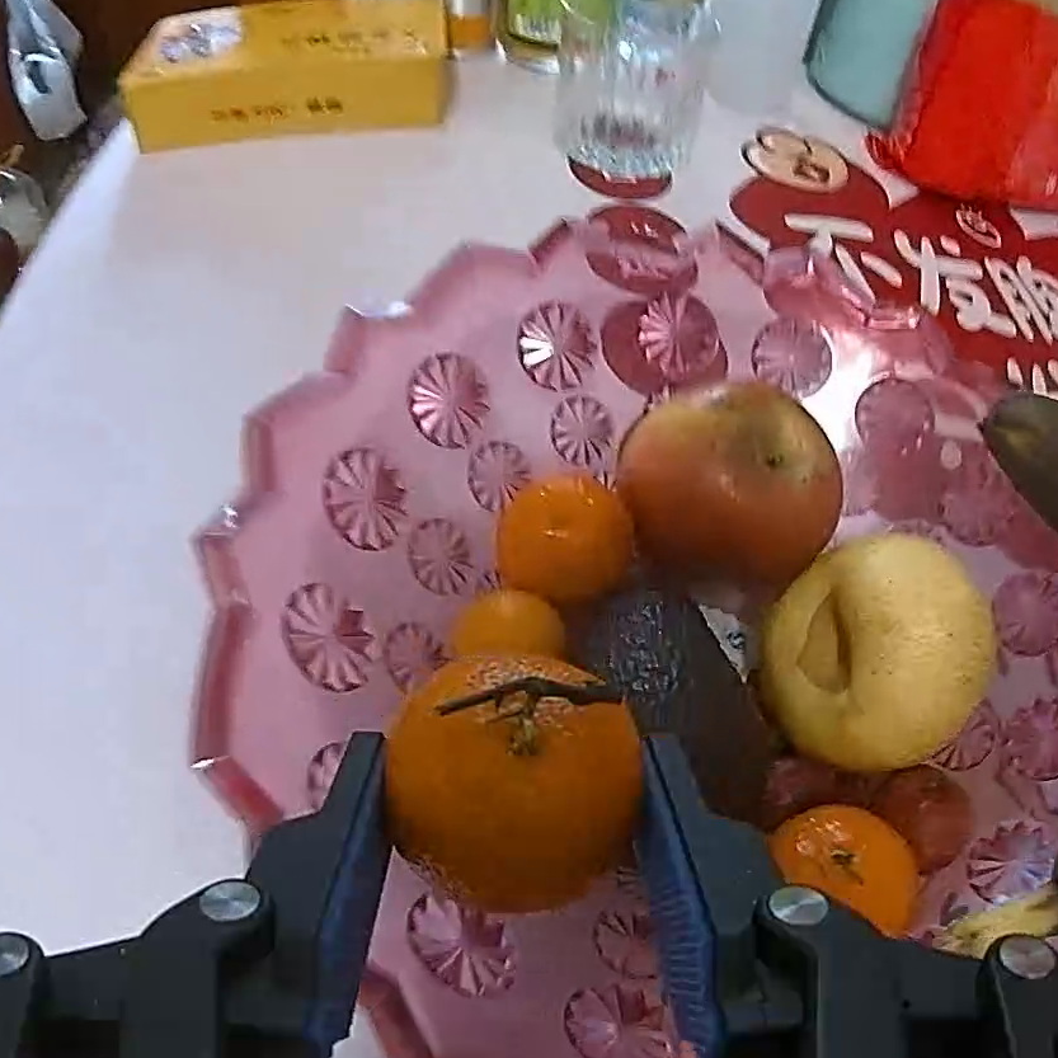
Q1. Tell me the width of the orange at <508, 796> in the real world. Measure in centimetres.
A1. around 3.6 cm

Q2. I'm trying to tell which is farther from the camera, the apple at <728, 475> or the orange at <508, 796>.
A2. the apple

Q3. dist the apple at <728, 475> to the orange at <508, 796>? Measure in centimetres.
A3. around 13.7 cm

